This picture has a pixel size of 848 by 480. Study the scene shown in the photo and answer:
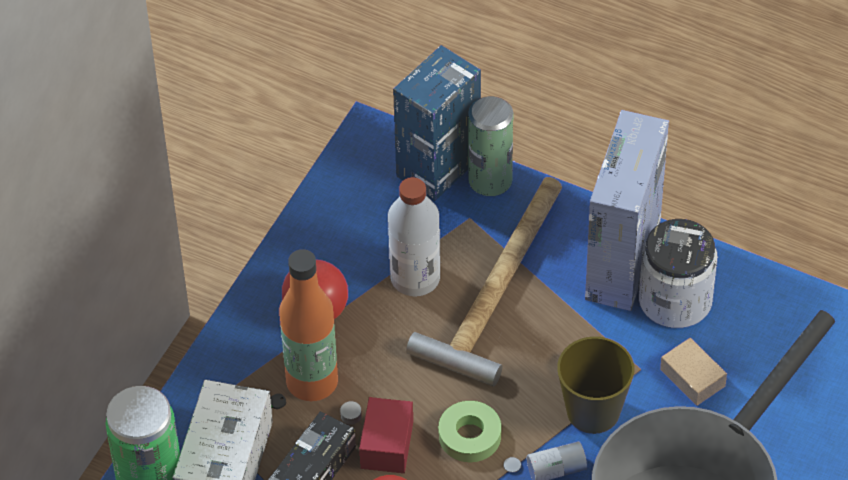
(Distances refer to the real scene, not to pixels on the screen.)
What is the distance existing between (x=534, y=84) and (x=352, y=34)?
11.98 inches

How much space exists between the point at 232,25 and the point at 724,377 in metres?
1.490

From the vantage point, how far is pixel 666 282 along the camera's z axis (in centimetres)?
323.1

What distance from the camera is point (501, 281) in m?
3.315

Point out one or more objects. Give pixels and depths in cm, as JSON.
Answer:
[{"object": "cup", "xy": [595, 382], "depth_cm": 323.5}]

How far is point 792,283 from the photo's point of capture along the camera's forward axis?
3.338 m

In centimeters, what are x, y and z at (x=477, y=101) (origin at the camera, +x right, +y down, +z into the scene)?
(6.3, -16.4, 334.0)

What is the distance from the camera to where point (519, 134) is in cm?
433.6

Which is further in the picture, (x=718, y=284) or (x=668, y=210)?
(x=668, y=210)

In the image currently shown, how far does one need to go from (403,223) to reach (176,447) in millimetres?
370

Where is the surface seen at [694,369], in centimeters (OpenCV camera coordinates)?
(30.9, 14.8, 323.4)

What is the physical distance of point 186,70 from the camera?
4424 mm

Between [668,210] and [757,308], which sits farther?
[668,210]

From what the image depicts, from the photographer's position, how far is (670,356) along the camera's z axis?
3.245m

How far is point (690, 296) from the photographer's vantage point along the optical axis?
3.248 meters

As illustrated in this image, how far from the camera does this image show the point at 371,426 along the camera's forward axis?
10.412ft

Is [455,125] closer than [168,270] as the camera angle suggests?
Yes

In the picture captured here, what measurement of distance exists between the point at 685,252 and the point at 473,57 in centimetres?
125.6
